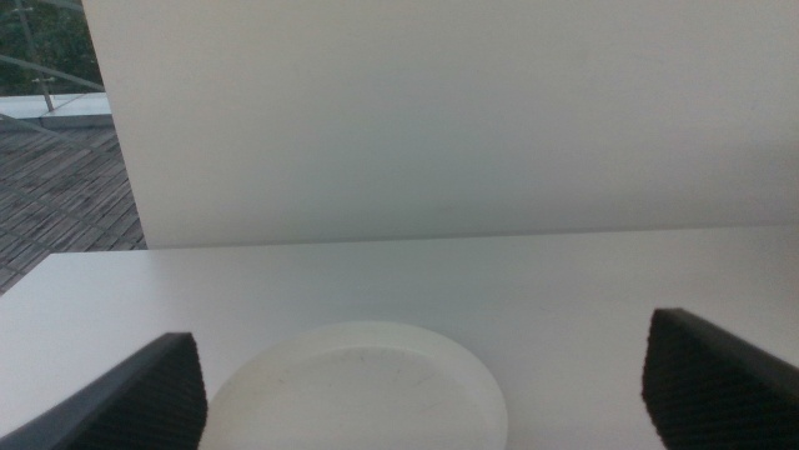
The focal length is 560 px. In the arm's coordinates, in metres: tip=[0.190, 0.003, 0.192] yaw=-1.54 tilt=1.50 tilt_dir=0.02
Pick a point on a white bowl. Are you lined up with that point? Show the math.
White bowl: at (356, 388)
Going straight down, the gripper lands: below the picture
Error right in the picture ≈ -0.036 m
Error up in the picture ≈ 0.204 m
Picture right, in the arm's axes = (cos(yaw), sin(yaw)) = (cos(-1.54), sin(-1.54)) = (0.031, -1.000)
Picture up, in the arm's axes = (-sin(yaw), cos(yaw)) = (1.000, 0.031)
Move = error right × picture right + error up × picture up = -0.036 × (0.031, -1.000) + 0.204 × (1.000, 0.031) = (0.203, 0.042) m
New position = tip + move = (0.190, 0.003) + (0.203, 0.042) = (0.393, 0.045) m
Length of the move = √(0.203² + 0.042²) = 0.207 m
Lined up (within 0.02 m)? 0.207 ≥ 0.02, so no
